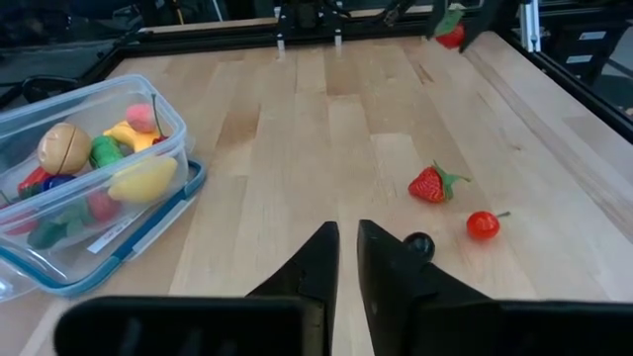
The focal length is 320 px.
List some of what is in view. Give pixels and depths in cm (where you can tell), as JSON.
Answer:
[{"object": "small dark berry", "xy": [418, 243]}, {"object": "yellow lemon", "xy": [143, 182], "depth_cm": 28.1}, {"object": "red cherry", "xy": [483, 226], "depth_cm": 25.6}]

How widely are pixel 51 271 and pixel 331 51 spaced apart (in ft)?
1.611

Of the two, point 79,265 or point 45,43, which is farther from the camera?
point 45,43

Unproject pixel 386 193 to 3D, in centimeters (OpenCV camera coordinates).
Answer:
(6.5, 1.2, 31.2)

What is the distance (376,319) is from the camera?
81 mm

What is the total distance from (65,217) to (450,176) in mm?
329

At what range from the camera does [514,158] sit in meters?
0.336

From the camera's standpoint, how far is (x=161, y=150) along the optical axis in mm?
268

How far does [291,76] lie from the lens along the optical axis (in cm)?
50.7

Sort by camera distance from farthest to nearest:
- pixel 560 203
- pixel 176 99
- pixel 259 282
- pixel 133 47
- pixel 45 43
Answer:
pixel 45 43
pixel 133 47
pixel 176 99
pixel 560 203
pixel 259 282

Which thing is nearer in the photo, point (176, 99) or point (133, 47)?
point (176, 99)

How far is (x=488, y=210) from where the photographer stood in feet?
0.946

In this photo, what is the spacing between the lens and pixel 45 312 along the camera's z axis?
0.792 ft

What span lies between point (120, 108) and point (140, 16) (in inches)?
104.03

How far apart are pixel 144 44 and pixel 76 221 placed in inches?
19.01

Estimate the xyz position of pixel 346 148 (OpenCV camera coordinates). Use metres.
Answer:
(0.031, -0.037, 0.367)

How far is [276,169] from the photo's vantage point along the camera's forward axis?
1.142ft

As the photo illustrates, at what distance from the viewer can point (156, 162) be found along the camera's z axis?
276 mm
